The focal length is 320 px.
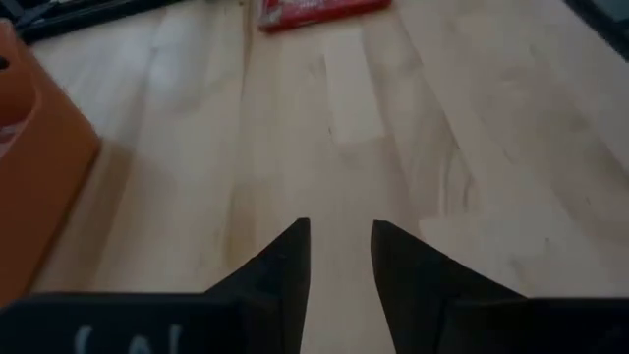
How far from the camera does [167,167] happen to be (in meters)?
0.294

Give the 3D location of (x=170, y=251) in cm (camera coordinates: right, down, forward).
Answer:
(-11.2, 5.4, 24.3)

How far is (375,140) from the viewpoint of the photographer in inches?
10.32

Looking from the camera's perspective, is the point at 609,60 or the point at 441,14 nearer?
the point at 609,60

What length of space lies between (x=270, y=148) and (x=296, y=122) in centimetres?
3.6

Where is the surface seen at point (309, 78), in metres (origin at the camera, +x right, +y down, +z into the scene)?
(-0.008, -0.104, 0.325)

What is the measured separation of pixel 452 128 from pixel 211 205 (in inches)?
8.02

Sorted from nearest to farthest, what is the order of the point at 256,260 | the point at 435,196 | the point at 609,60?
the point at 256,260, the point at 435,196, the point at 609,60

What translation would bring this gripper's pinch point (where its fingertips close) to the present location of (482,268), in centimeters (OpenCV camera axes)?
(9.0, 3.5, 8.2)

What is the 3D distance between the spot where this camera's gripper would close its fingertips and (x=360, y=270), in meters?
0.106

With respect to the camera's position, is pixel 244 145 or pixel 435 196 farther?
pixel 244 145

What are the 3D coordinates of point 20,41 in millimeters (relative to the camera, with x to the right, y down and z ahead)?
(-249, -116, 265)

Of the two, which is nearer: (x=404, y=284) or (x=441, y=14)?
(x=404, y=284)

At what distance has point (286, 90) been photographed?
32.1 centimetres

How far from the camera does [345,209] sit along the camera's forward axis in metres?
0.232

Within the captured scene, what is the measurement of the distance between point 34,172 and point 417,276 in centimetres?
31.7

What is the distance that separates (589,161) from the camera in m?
0.216

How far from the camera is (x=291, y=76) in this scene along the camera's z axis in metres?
0.333

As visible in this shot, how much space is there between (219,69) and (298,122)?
5.69 inches

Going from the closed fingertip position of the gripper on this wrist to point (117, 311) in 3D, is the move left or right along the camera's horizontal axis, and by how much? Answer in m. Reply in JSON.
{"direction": "left", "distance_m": 0.032}

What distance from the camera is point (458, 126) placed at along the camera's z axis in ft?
0.830

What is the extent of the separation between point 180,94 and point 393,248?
0.342 m

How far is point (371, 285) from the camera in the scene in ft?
0.654

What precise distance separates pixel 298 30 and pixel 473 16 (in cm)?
19.3

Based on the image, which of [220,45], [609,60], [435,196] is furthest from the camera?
[220,45]

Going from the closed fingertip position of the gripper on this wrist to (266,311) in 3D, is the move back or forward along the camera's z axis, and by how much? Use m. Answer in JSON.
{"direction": "back", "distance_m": 0.061}

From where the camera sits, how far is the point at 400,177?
238mm
